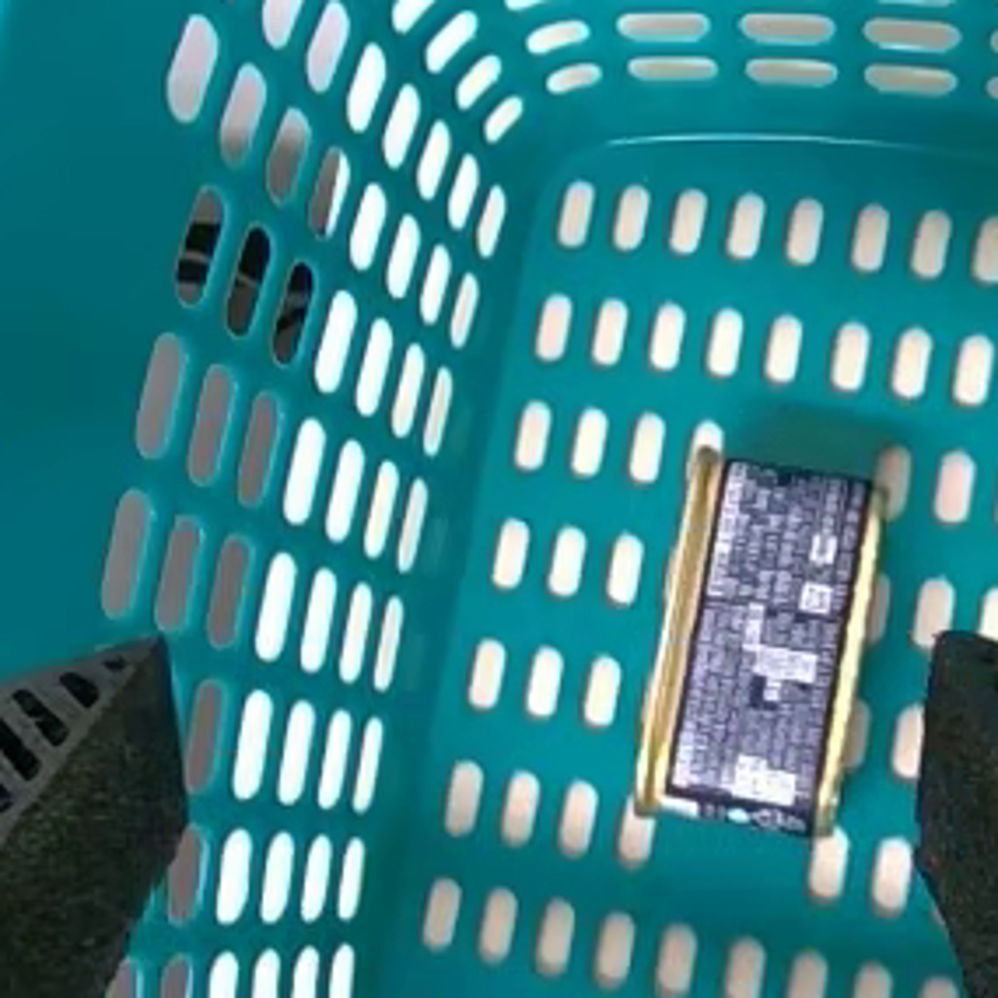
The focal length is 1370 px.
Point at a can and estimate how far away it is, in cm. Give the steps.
Location: (758, 649)
Edge pixels: (732, 821), (790, 469)
Apparent size = √((790 - 732)² + (821 - 469)²) = 357 px
Real size ≈ 9.1 cm
Distance = focal length · real size / apparent size = 1370 · 9.1 / 357 = 34.9 cm
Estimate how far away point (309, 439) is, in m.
0.335
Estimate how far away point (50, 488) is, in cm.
25.5
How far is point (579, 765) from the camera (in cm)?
40.7
